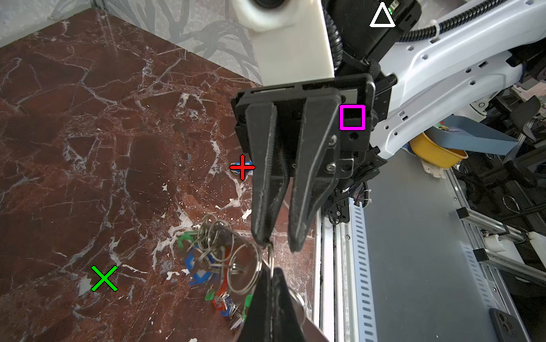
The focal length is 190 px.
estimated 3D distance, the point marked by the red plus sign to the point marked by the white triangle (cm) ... 33
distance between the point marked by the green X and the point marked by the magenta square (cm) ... 36
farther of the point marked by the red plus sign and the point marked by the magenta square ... point marked by the red plus sign
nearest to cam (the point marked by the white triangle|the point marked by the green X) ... point marked by the white triangle
